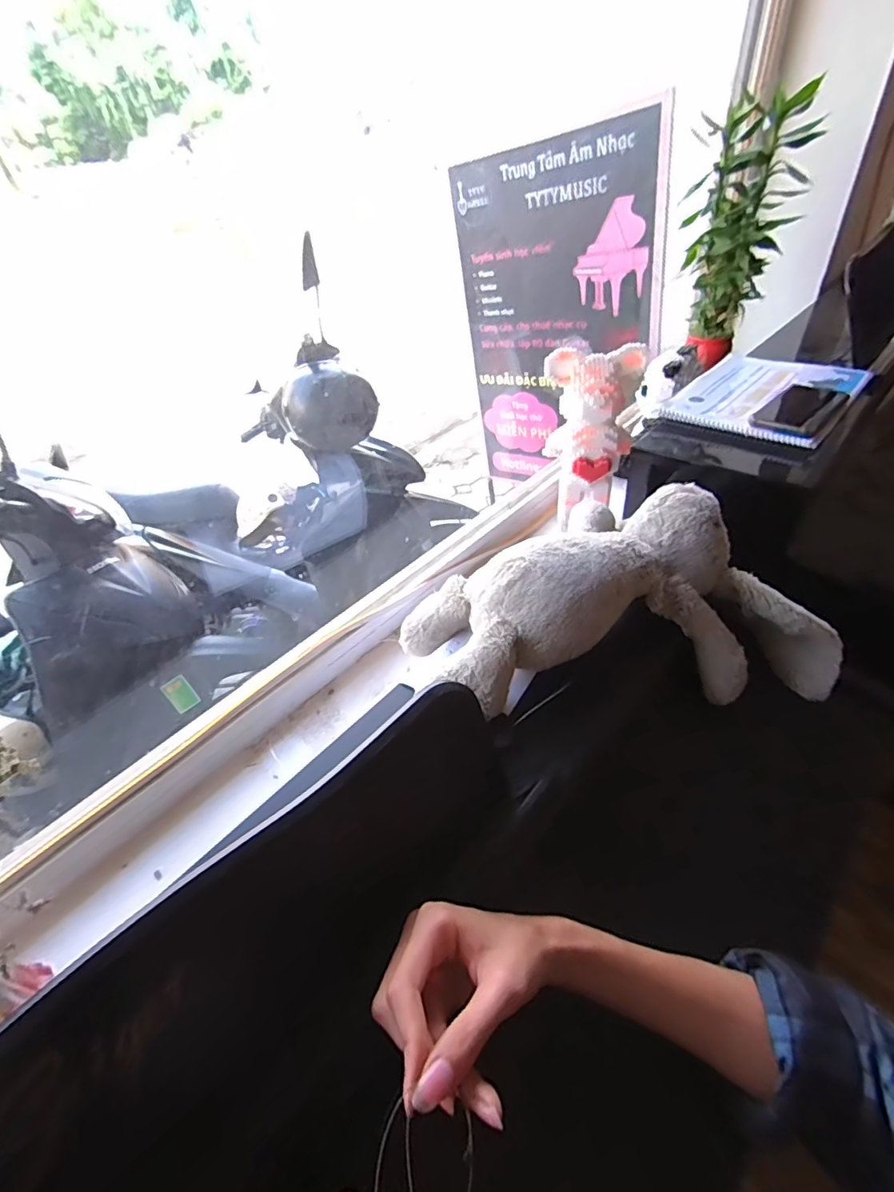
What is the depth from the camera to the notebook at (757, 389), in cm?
78.3
